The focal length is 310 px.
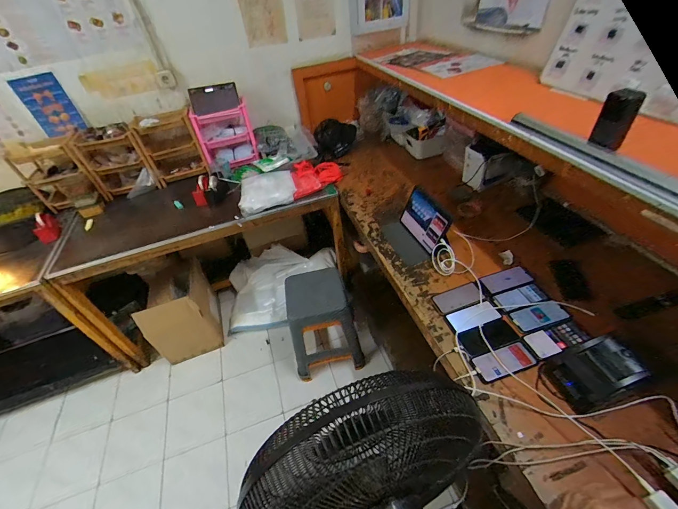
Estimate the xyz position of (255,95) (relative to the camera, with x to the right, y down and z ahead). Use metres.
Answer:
(-0.520, -0.982, 1.925)

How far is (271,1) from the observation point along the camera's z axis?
5.423 ft

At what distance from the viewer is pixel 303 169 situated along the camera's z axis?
5.570 feet

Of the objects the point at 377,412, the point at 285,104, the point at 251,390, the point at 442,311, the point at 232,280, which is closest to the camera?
the point at 377,412

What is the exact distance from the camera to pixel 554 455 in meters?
0.699

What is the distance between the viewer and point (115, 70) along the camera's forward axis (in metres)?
1.690

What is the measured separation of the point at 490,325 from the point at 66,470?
2.197 m

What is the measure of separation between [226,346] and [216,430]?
19.59 inches

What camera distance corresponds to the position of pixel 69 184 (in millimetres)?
1740

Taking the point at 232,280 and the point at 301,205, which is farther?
the point at 232,280

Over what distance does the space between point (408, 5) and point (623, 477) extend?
224.6 centimetres

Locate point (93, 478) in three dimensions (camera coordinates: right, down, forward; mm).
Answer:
(-1228, 1122, 1556)

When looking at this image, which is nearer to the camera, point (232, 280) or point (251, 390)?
point (251, 390)

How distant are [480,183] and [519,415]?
105.2cm

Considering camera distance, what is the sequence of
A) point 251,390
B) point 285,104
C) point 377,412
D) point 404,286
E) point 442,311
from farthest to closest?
point 285,104 → point 251,390 → point 404,286 → point 442,311 → point 377,412

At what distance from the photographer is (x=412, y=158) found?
188.7 centimetres

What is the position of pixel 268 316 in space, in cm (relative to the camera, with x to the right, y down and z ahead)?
(-46.0, 40.4, 202.5)

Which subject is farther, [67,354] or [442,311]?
[67,354]

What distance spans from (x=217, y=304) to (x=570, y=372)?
2.038 meters

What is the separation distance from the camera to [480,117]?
1007mm

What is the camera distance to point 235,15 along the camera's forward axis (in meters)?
1.637

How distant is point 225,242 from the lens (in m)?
2.183

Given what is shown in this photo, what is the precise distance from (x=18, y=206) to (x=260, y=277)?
1.469m
